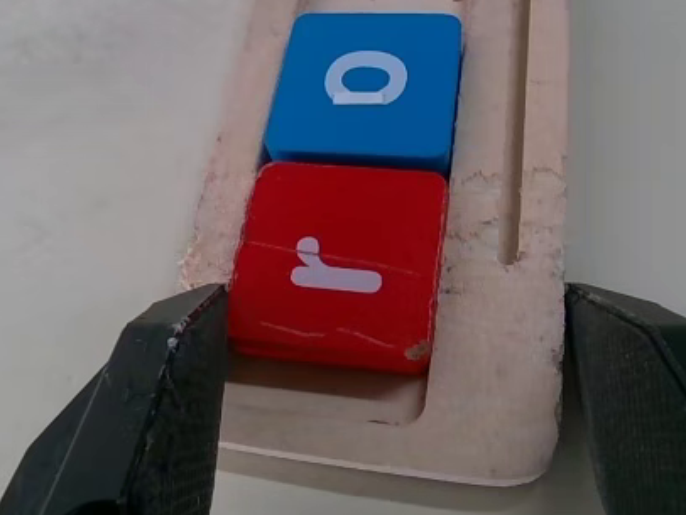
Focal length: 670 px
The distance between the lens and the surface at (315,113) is 11 centimetres.
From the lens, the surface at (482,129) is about 12 centimetres away.
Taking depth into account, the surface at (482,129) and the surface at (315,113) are 3 centimetres apart.
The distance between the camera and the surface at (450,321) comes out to 10 centimetres.
